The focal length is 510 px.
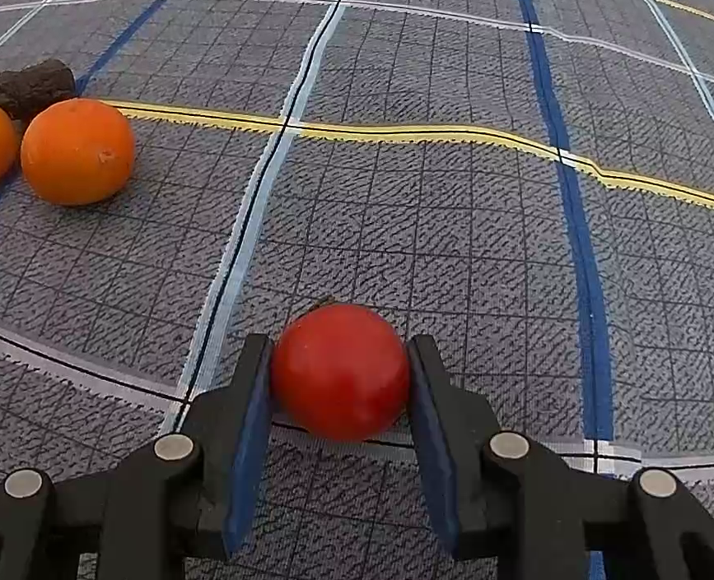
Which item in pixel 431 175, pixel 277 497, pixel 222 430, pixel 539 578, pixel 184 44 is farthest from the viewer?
pixel 184 44

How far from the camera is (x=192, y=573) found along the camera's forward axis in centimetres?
10.0

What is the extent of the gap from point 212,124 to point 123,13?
129 mm

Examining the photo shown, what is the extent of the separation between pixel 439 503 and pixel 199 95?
179 millimetres

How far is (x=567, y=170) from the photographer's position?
17.1 centimetres

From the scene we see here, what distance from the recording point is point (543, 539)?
0.196 ft

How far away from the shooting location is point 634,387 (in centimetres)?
12.7

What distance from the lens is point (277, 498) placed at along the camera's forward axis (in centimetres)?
11.2

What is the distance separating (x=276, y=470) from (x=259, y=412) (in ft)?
0.099

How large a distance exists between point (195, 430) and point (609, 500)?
0.072 metres

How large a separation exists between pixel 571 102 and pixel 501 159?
5.8 cm

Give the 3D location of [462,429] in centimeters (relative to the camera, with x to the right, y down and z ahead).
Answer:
(1.9, 2.5, 8.7)

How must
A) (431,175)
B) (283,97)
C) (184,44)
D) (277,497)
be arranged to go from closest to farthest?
1. (277,497)
2. (431,175)
3. (283,97)
4. (184,44)

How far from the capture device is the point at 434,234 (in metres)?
0.153

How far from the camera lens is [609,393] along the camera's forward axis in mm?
126

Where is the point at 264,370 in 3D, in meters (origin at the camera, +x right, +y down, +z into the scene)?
(-0.019, 0.017, 0.102)

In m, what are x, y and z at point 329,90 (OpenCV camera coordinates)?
(-0.011, -0.080, 0.191)

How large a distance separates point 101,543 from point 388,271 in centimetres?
10.8

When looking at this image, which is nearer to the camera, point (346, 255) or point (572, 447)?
point (572, 447)

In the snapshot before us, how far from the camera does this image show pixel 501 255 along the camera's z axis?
0.490 ft

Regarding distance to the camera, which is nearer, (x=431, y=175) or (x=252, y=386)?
(x=252, y=386)

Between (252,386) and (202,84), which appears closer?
(252,386)

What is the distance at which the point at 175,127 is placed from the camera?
7.01 inches
